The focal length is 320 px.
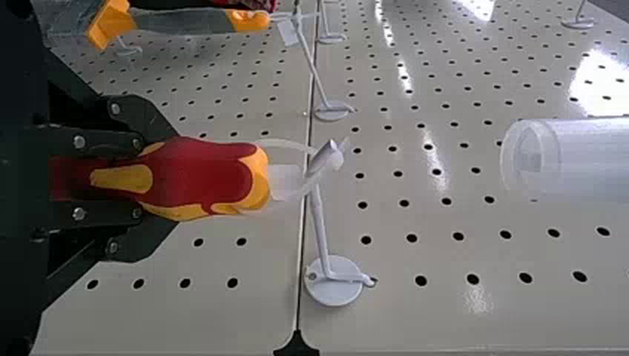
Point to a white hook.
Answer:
[321, 230]

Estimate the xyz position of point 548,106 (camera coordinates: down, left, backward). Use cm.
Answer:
(-6.4, -20.7, -29.0)

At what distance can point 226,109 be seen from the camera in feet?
1.068

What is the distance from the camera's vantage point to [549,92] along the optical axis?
304 millimetres

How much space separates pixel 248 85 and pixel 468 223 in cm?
26.5

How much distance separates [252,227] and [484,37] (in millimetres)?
374

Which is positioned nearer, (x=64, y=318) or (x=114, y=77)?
(x=64, y=318)

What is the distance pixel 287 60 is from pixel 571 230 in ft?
1.087

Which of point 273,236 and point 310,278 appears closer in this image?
point 310,278

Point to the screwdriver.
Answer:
[211,175]

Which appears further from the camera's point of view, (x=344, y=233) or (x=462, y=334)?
(x=344, y=233)

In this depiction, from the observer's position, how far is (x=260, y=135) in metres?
0.290

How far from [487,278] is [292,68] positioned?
0.299m

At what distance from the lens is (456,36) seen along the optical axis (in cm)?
40.9

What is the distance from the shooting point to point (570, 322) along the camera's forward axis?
0.161 meters

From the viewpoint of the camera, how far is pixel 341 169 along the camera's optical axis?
251mm

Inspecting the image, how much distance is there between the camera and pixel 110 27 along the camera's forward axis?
0.261m

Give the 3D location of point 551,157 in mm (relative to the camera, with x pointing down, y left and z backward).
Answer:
(-6, -76, -105)

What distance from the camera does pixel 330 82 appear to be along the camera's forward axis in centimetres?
35.0
